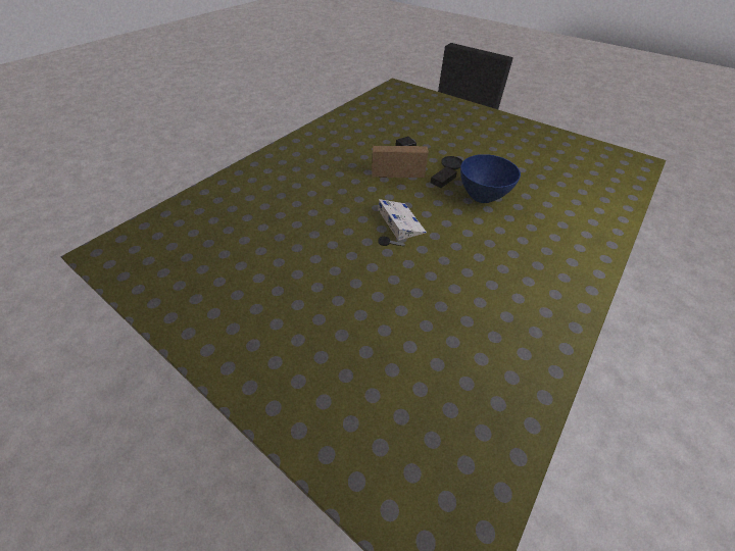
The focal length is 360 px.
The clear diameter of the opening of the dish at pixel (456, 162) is 55 mm.
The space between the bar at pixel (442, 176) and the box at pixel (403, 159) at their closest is 23 mm.
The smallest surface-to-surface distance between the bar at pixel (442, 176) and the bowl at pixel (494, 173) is 40 mm.
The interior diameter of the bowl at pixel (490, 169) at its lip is 126 mm.
